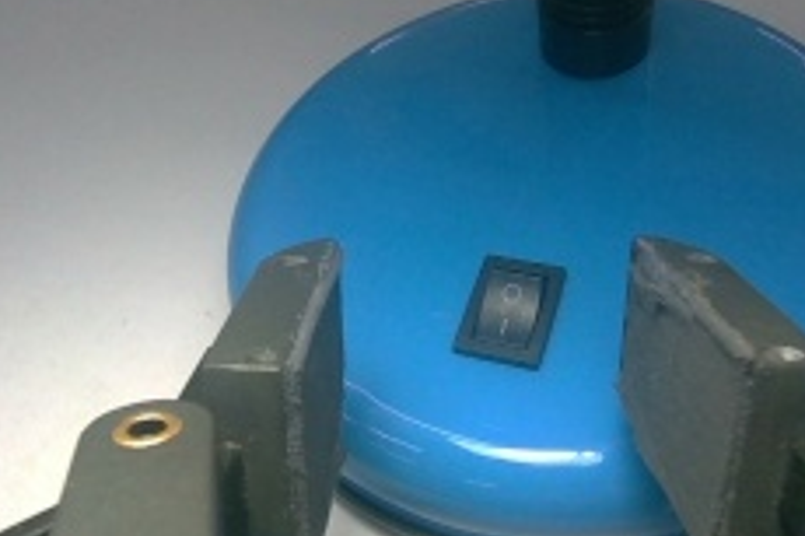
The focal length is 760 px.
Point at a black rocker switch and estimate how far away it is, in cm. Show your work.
Pixel: (516, 296)
Opposite edges: (470, 299), (551, 321)
Apparent span = √((551 − 470)² + (321 − 299)²) = 84 px
True span ≈ 1.5 cm
Distance from the camera = focal length × true span ÷ apparent span = 760 × 1.5 ÷ 84 = 13.6 cm
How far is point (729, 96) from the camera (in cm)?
15.7
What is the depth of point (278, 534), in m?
0.08
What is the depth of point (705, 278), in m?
0.09
